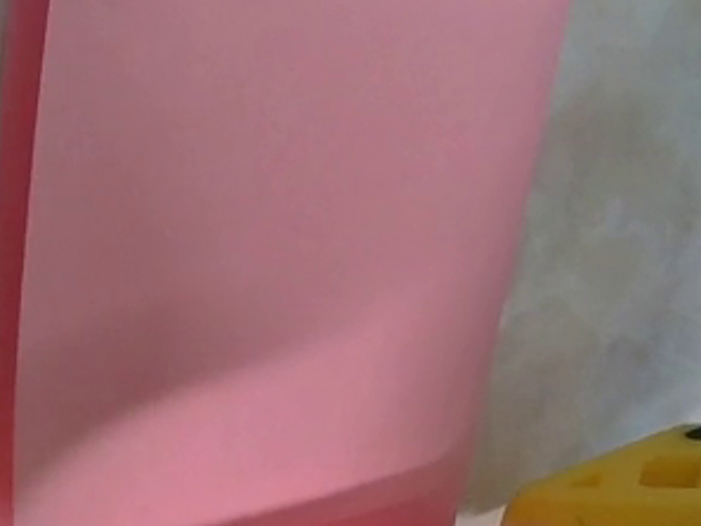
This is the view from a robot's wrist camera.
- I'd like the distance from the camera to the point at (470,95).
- The z-distance from the camera to the point at (470,95) is 14.2 centimeters.
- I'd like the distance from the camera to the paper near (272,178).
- The z-distance from the camera to the paper near (272,178) is 11.8 centimeters.
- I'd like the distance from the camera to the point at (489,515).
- The z-distance from the camera to the point at (489,515) is 18.3 centimeters.
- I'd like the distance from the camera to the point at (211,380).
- The z-distance from the camera to the point at (211,380) is 11.9 centimeters.
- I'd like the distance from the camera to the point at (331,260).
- The z-distance from the camera to the point at (331,260) is 13.0 centimeters.
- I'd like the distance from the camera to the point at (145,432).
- The z-distance from the camera to the point at (145,432) is 11.3 centimeters.
